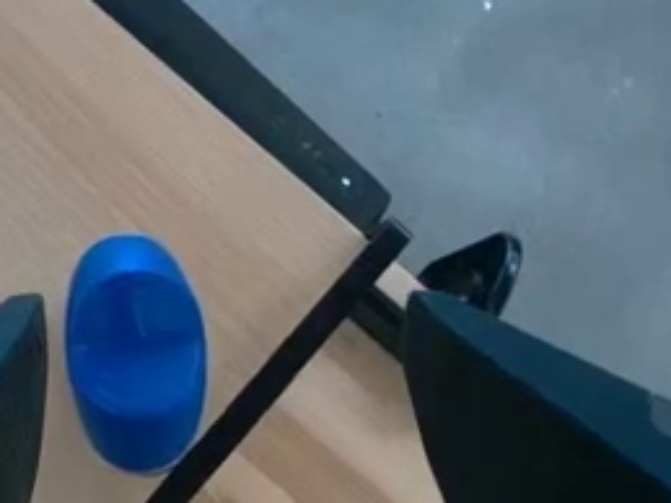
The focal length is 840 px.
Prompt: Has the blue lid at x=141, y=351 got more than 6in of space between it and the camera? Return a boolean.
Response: true

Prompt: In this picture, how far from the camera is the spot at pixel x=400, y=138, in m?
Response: 1.495m

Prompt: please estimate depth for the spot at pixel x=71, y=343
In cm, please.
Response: 23.2cm

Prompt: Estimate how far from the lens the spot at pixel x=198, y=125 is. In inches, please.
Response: 13.6in

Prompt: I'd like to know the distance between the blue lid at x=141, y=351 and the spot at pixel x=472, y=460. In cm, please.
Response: 15.4cm

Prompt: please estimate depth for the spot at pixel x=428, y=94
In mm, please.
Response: 1528mm

